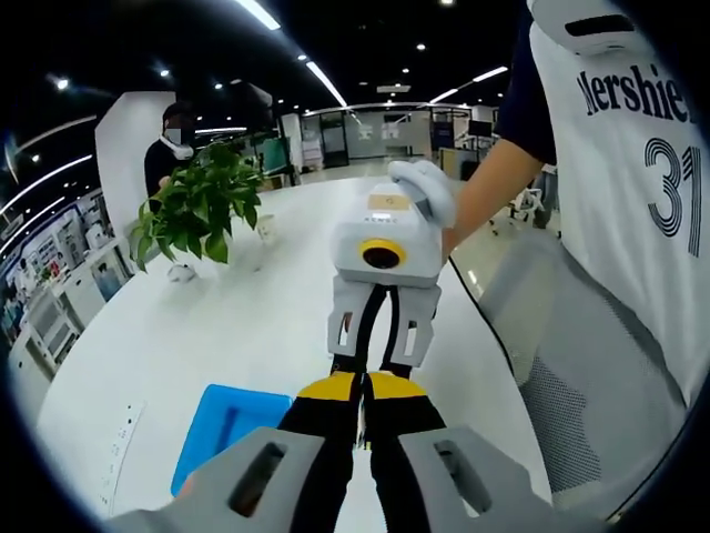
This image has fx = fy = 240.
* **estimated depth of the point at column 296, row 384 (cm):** 28.9
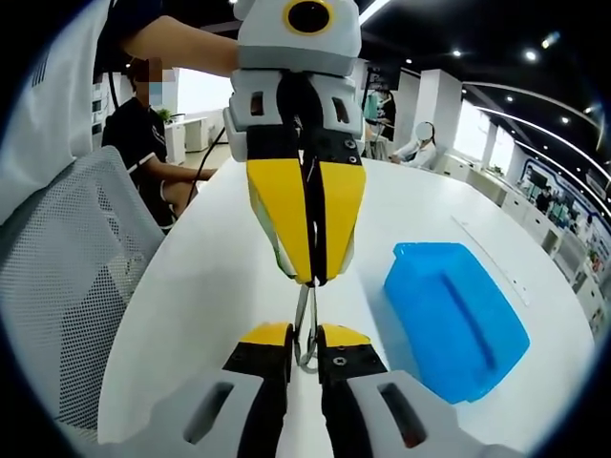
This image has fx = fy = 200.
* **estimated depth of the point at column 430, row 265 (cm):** 21.2
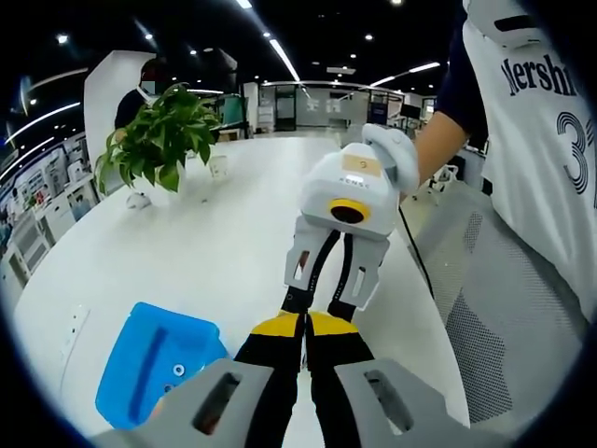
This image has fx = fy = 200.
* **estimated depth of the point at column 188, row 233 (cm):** 37.2
